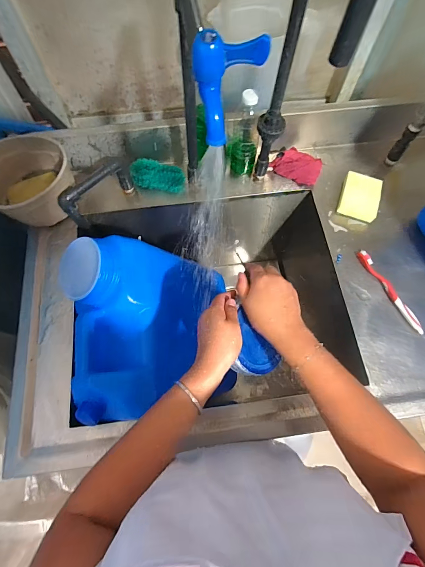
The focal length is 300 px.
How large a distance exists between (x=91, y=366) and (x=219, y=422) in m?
0.306

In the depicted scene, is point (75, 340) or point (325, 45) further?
point (325, 45)

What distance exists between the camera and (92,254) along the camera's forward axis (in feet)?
1.715

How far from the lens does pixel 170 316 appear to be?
57.6 cm

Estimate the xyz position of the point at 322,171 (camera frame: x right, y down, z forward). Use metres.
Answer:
(0.252, -0.257, 0.696)

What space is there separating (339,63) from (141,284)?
1.379ft

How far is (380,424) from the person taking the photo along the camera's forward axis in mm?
348

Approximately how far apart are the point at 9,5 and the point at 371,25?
25.85 inches

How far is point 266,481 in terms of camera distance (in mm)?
299

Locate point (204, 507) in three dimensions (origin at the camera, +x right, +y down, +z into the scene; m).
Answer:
(-0.007, 0.184, 0.249)

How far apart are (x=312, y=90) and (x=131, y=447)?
0.820 meters

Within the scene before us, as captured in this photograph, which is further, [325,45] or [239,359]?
[325,45]

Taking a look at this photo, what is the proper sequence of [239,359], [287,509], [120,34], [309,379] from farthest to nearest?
1. [120,34]
2. [239,359]
3. [309,379]
4. [287,509]

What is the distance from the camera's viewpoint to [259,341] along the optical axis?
470 mm

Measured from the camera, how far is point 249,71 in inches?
21.96

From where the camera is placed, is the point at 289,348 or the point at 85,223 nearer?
the point at 289,348

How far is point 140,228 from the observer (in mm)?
738

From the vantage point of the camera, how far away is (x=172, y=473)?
31.2cm

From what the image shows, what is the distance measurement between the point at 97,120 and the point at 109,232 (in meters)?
0.273

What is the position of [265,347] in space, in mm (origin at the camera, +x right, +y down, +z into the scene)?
(82, 100, 474)

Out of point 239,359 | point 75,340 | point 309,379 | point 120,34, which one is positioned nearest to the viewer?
point 309,379

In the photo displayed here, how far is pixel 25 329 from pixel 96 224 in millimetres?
271

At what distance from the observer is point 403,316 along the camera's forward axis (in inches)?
22.73
